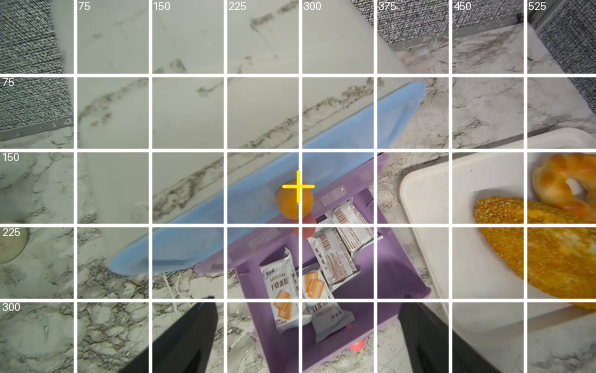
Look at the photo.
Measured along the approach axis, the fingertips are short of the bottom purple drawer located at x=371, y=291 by 13.1 centimetres.
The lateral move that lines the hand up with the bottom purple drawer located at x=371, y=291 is 9.0 centimetres right.
